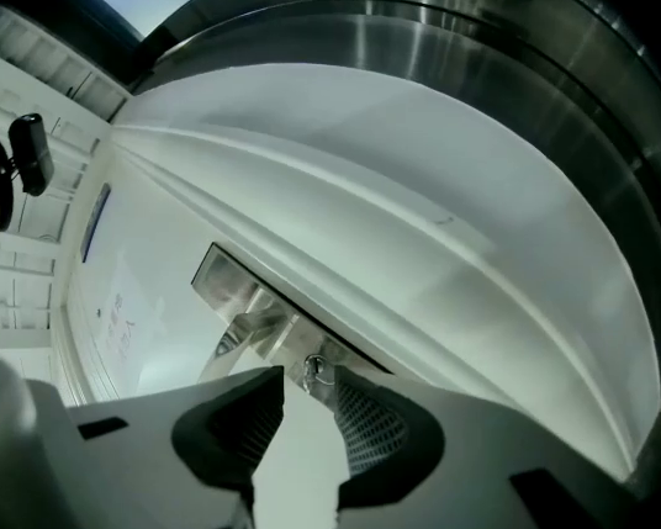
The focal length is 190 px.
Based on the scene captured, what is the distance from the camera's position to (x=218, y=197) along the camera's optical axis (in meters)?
0.186

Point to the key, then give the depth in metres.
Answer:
[315, 368], 0.165 metres

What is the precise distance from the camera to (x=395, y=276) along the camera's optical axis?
0.443ft

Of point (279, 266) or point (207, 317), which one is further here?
point (207, 317)

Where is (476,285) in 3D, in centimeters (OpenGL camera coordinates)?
(10.6, -1.3, -11.9)

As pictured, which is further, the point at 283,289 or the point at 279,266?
the point at 283,289

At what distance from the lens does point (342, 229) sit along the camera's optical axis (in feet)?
0.478

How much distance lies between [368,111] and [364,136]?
43 millimetres

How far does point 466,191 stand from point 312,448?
0.999 feet

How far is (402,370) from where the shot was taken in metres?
0.143

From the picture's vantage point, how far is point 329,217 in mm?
148

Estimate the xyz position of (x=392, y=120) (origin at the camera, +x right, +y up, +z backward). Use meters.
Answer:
(0.068, 0.151, -0.169)

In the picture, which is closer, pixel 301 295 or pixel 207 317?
pixel 301 295

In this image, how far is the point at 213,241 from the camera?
0.221 m

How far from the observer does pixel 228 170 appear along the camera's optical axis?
17.8cm

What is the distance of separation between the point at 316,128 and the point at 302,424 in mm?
324

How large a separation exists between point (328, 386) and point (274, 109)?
0.331m

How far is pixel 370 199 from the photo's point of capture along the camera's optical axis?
0.141 m
